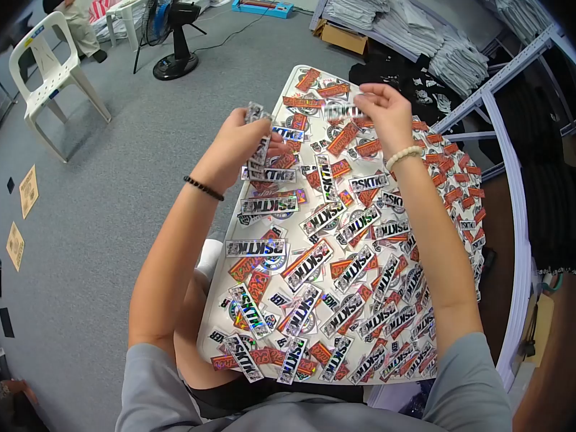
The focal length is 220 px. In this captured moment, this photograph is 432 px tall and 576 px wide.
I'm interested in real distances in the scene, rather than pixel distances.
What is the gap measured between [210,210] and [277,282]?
0.455ft

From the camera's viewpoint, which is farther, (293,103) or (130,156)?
(130,156)

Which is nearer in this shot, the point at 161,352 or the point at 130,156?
the point at 161,352

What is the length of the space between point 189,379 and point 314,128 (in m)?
0.51

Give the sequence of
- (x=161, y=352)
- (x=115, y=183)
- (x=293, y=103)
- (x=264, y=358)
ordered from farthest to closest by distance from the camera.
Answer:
(x=115, y=183), (x=293, y=103), (x=264, y=358), (x=161, y=352)

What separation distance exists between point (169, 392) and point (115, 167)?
3.237 ft

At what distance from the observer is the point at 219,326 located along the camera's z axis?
0.878ft

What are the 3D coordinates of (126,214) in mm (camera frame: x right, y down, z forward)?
(-656, -13, 725)

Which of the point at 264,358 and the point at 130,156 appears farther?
the point at 130,156

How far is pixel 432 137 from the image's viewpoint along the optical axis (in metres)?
0.44

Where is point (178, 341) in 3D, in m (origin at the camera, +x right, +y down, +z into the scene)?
(-0.185, 0.208, 0.294)

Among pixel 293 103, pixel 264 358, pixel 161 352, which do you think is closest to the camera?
pixel 161 352

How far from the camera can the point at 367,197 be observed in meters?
0.36

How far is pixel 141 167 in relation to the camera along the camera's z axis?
784 millimetres

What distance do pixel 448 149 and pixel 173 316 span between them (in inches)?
26.42

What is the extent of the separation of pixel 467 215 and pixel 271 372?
55.2cm

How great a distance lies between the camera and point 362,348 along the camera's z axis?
299mm

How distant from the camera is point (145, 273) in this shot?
0.653 ft

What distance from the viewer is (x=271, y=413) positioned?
193 millimetres

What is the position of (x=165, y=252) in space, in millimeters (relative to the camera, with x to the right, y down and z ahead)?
(-126, 36, 200)

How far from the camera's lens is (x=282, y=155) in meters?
0.34

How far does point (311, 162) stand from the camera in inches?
13.95

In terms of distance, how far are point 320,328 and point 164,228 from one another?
0.25m
